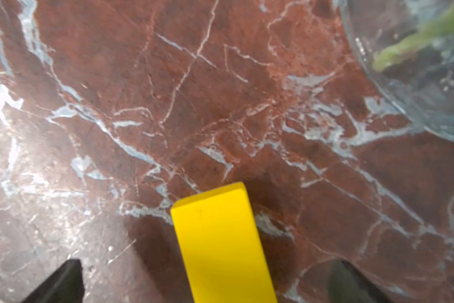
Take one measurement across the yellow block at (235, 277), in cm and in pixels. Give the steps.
Actual size: about 3.0 cm
Edge pixels: (191, 290), (267, 269)
Apparent size = sqrt((267 - 191)^2 + (290 - 269)^2) = 79 px
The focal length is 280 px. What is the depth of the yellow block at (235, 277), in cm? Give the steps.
Distance from the camera = focal length * actual size / apparent size = 280 * 3.0 / 79 = 10.6 cm
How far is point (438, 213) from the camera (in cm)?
11.4
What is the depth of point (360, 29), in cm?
10.5
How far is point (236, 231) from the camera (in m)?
0.104
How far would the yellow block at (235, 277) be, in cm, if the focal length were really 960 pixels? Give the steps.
Distance from the camera = focal length * actual size / apparent size = 960 * 3.0 / 79 = 36.5 cm
